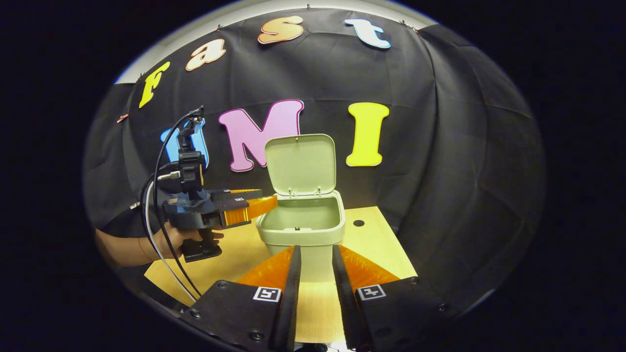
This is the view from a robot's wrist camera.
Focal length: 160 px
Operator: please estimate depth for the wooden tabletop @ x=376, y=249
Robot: 478 mm
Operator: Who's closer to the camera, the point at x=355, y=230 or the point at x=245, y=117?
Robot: The point at x=245, y=117
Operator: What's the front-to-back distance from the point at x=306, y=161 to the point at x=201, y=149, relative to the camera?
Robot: 158 mm
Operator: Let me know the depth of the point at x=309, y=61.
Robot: 410 mm
